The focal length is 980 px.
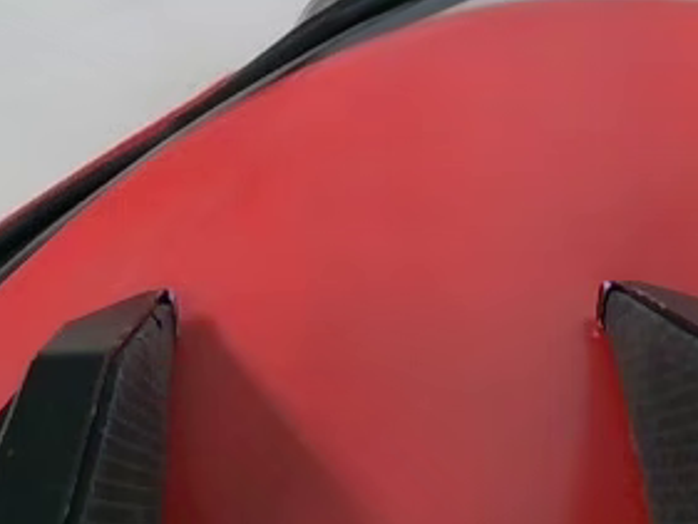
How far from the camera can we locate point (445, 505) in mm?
96

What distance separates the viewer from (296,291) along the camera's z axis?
10.9 centimetres

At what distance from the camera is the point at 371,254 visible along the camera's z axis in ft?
0.364

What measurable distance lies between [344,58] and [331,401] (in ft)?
0.157

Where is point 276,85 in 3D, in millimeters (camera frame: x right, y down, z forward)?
(-9, -23, 125)

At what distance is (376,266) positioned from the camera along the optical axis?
0.362 feet

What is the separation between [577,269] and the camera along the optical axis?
109mm

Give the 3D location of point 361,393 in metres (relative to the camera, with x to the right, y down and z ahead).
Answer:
(0.001, 0.014, 0.103)

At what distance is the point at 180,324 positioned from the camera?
107 mm

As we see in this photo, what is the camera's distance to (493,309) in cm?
10.7

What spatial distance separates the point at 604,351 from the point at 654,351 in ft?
0.046

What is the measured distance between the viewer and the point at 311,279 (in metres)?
0.110

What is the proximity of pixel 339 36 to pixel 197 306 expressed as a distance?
5.2 cm

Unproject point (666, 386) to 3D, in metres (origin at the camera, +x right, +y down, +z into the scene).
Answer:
(0.028, 0.011, 0.088)

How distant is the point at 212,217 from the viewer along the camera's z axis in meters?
0.115
